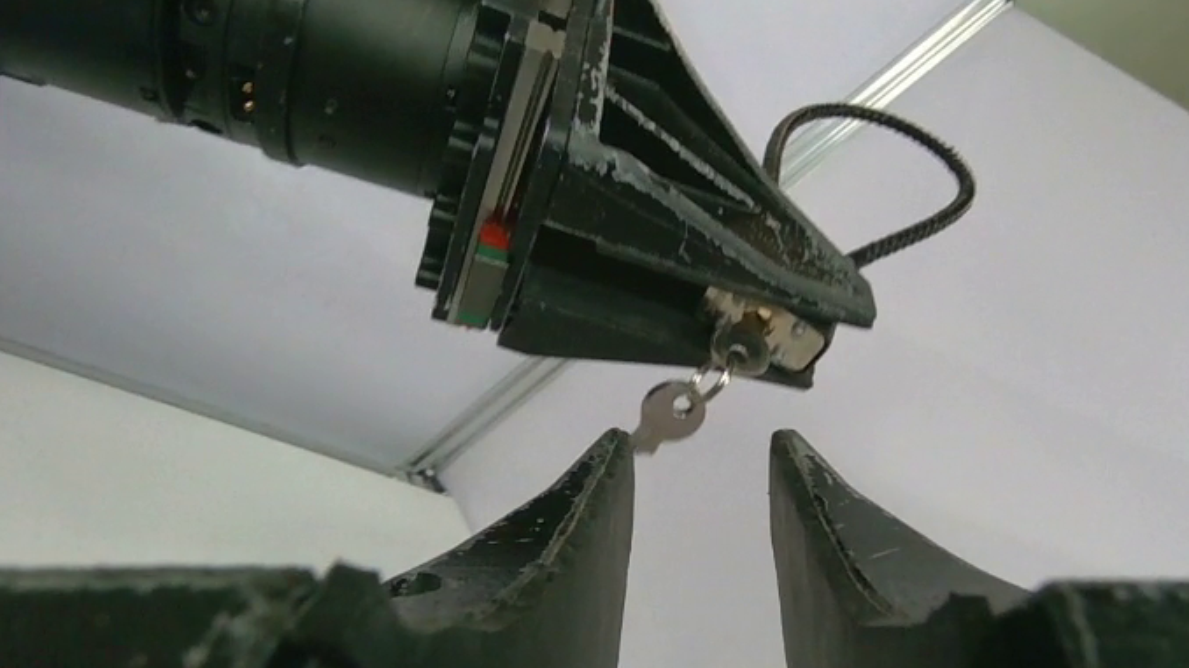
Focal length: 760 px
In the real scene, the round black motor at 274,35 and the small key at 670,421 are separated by 12 centimeters, point to point.
